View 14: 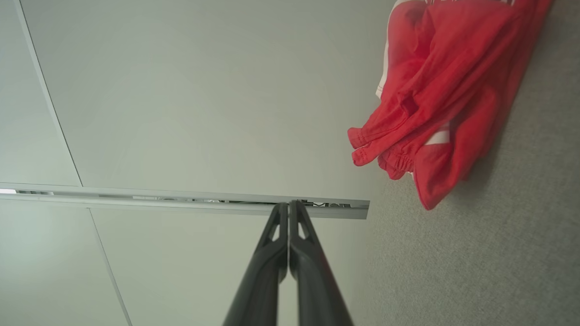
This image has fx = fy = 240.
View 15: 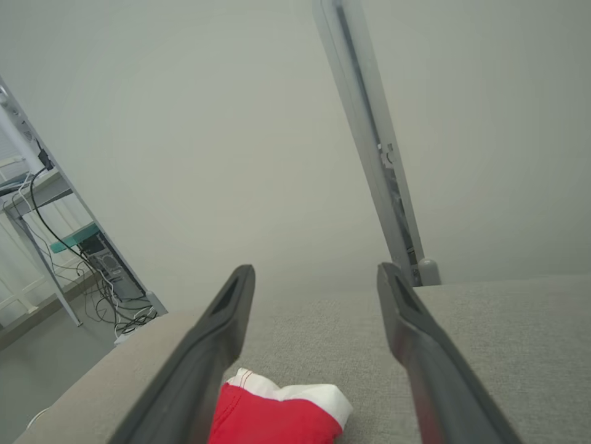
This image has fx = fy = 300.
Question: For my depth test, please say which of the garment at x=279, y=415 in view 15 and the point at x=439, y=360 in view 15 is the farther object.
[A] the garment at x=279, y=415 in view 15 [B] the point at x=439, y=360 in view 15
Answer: A

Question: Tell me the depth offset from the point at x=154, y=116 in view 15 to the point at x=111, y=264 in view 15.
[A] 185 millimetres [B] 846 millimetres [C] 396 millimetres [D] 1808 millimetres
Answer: B

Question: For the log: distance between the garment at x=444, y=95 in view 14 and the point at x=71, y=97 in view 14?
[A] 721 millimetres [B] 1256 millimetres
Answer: A

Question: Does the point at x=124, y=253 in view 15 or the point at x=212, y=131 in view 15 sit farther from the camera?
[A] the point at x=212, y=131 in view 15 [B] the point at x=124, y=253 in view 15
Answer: B

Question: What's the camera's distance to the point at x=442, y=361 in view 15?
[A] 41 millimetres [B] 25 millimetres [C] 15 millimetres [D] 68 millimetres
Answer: D

